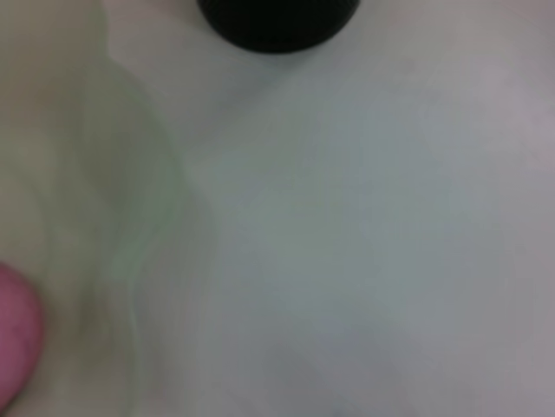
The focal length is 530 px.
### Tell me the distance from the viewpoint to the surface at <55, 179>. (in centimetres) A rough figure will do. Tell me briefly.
Measured from the camera, the surface at <55, 179> is 23cm away.

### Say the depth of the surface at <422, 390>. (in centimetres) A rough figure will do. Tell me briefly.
In this image, the depth of the surface at <422, 390> is roughly 20cm.

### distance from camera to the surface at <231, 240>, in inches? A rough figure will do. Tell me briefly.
The estimated depth of the surface at <231, 240> from the camera is 9in.

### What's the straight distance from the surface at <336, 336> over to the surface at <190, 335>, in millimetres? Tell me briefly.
The vector from the surface at <336, 336> to the surface at <190, 335> has a length of 58mm.

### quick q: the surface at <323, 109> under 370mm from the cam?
Yep.

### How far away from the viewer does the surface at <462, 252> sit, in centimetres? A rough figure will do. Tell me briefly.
The surface at <462, 252> lies at roughly 22cm from the camera.

